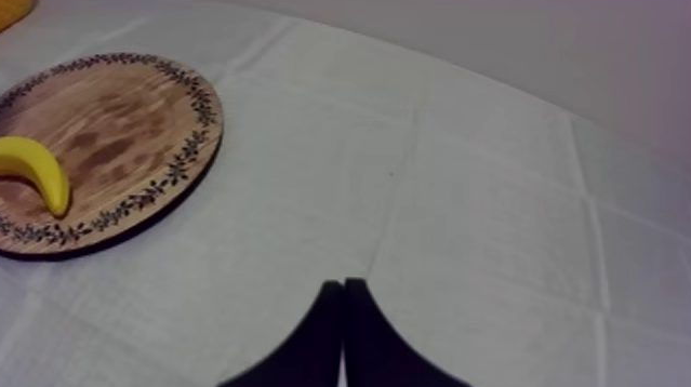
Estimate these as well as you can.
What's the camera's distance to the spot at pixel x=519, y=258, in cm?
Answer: 35.8
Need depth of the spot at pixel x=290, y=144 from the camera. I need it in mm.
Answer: 403
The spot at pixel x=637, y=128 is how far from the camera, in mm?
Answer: 571
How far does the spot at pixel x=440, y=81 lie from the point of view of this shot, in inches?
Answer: 21.7
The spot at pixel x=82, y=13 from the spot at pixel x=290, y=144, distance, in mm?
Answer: 445
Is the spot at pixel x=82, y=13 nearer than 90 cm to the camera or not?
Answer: Yes
